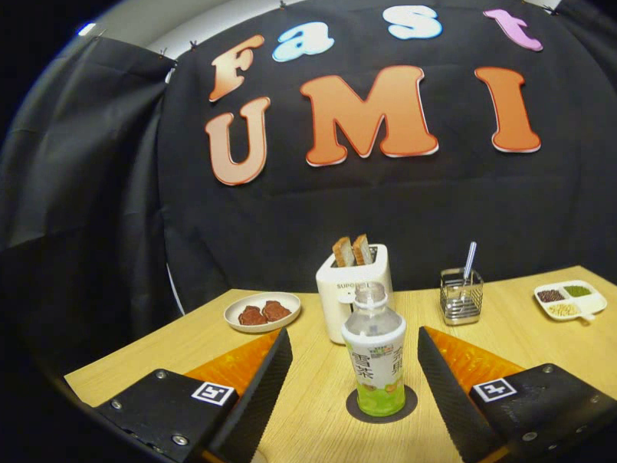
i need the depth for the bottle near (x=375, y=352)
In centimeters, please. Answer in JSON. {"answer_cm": 16.7}
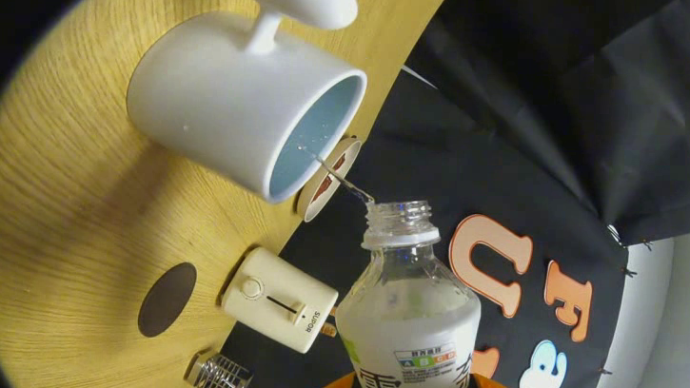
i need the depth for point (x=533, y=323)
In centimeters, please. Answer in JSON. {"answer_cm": 72.6}
